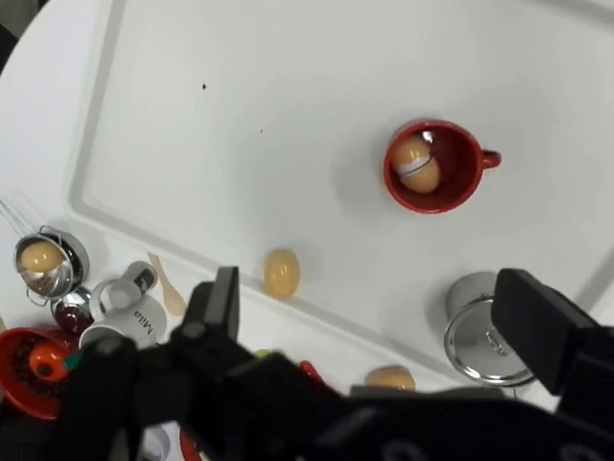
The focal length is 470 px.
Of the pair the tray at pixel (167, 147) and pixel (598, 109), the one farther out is the tray at pixel (167, 147).
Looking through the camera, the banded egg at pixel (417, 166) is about 494 millimeters away.
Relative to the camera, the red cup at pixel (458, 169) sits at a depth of 492 millimeters.
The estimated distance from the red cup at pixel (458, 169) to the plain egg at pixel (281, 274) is 232 millimeters.
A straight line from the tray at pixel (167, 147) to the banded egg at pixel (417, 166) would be 305 millimeters long.
